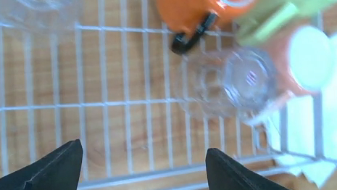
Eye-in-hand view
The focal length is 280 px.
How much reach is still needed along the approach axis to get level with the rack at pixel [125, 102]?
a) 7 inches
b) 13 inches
a)
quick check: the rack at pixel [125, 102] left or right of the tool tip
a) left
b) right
a)
